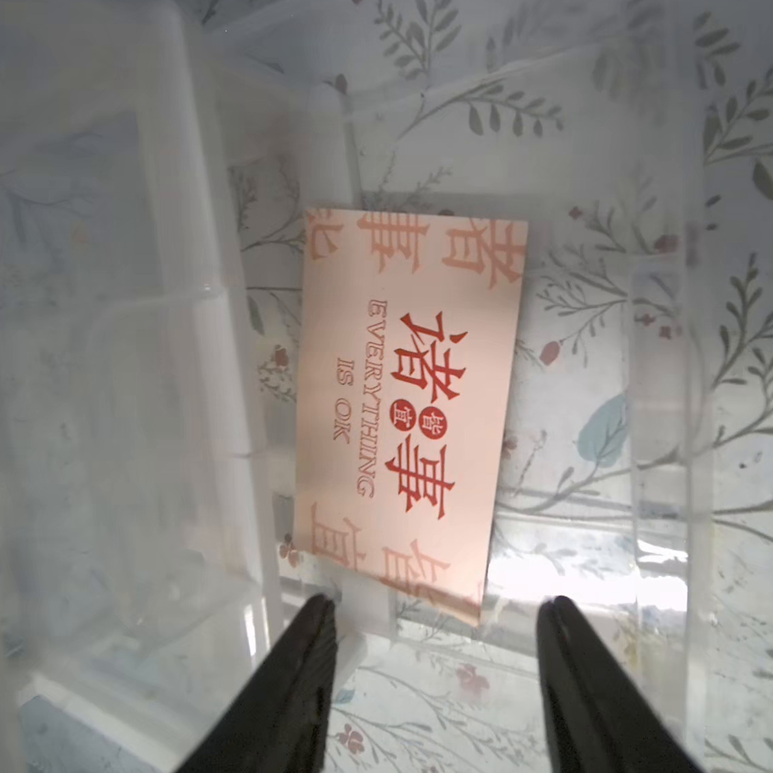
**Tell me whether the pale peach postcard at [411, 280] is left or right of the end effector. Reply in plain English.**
Relative to the end effector, the pale peach postcard at [411, 280] falls on the left.

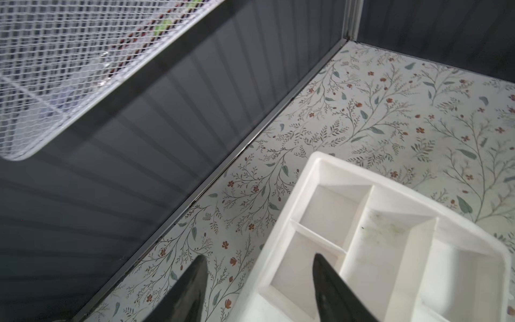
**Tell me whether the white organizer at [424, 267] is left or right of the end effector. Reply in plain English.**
Relative to the end effector, the white organizer at [424, 267] falls on the right.

